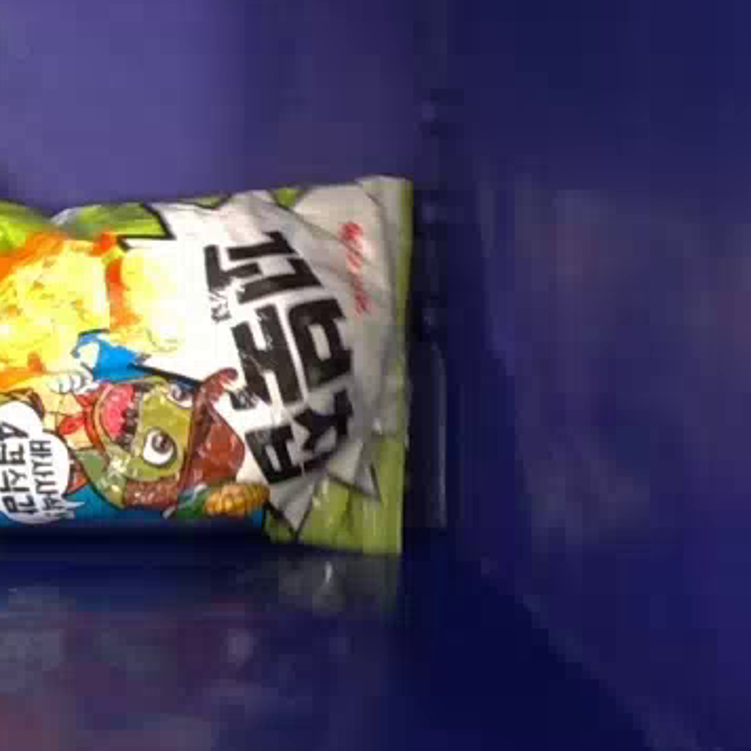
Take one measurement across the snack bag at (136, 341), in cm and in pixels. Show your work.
True size: about 13.4 cm
Opposite edges: (130, 522), (141, 204)
Size in pixels = sqrt((141 - 130)^2 + (522 - 204)^2) = 318 px
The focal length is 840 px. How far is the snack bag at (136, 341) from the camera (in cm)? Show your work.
Depth = focal length * true size / size in pixels = 840 * 13.4 / 318 = 35.4 cm
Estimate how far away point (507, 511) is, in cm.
32.4
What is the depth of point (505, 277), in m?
0.329
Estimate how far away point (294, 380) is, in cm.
34.8
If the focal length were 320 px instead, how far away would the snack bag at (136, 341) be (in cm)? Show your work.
Depth = focal length * true size / size in pixels = 320 * 13.4 / 318 = 13.5 cm
